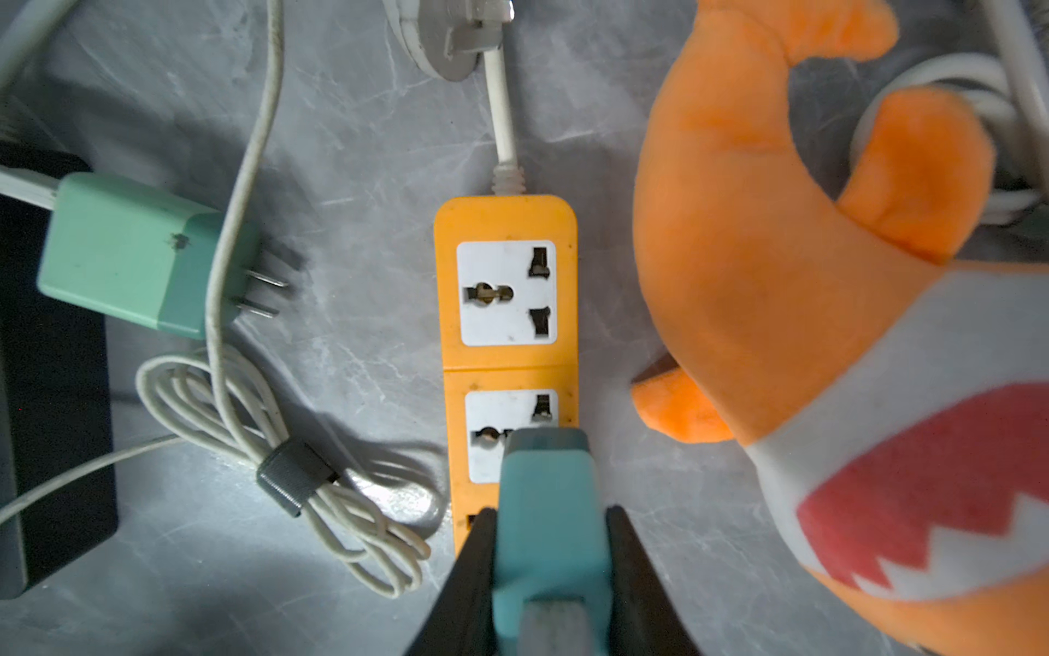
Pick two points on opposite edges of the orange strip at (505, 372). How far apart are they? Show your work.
Physical size ≈ 4.8 cm
Edge pixels: (444, 377), (578, 368)
Size in pixels = √((578 - 444)² + (377 - 368)²) = 134 px
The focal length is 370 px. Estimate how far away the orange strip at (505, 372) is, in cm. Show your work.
Distance from the camera = focal length × physical size / size in pixels = 370 × 4.8 / 134 = 13.3 cm
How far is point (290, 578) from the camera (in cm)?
17.7
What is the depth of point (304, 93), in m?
0.14
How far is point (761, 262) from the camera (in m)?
0.11
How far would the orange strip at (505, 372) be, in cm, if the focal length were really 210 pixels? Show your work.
Distance from the camera = focal length × physical size / size in pixels = 210 × 4.8 / 134 = 7.5 cm
